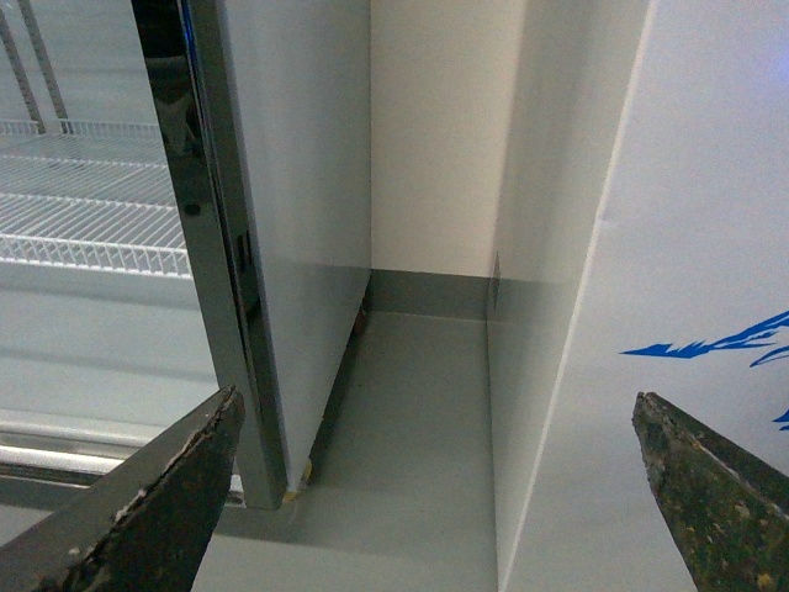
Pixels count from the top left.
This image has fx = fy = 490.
The straight-line distance between the gripper tips and the chest fridge at pixel (692,248) is 9.7 inches.
